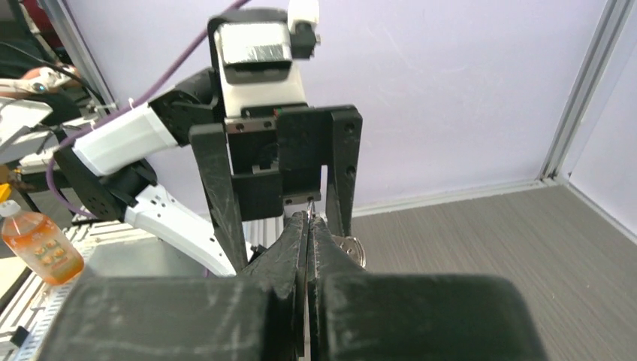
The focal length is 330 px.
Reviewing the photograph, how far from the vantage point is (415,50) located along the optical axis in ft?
2.156

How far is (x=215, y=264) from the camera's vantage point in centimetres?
50.0

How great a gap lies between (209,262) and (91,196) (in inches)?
7.43

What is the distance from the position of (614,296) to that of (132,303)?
77.7 centimetres

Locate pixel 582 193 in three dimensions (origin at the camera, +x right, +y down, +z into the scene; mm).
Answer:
(644, 22, 771)

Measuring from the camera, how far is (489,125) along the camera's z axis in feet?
2.558

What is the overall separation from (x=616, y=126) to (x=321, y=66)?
0.642m

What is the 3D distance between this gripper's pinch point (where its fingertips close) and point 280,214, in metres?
0.132

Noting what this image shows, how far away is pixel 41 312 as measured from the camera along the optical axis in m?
0.651

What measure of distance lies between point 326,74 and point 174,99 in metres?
0.414

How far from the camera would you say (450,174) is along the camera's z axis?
855 mm

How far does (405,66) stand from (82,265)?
0.833m

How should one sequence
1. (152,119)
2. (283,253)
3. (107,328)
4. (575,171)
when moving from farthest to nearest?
(575,171)
(152,119)
(283,253)
(107,328)

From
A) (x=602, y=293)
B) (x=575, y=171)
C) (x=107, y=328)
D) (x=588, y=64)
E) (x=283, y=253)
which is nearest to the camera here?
(x=107, y=328)

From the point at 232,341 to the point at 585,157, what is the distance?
39.19 inches

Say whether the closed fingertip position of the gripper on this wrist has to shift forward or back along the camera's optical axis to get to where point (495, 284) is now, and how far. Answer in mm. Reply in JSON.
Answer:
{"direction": "back", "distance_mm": 114}

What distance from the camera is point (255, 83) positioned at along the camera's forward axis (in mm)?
223

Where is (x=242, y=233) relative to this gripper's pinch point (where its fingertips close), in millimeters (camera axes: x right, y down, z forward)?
(-48, 16, 78)

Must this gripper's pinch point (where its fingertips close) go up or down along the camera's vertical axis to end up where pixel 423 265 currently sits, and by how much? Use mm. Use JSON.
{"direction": "down", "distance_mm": 146}

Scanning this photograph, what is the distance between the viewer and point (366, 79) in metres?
0.684

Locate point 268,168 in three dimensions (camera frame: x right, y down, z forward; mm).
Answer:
(-37, -13, 259)

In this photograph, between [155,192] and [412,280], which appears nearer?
[412,280]

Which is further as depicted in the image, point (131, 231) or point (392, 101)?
point (131, 231)

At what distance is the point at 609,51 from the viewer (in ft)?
2.202

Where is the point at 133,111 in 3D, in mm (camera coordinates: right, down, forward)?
(-200, -80, 356)

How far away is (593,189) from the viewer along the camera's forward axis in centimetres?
75.8
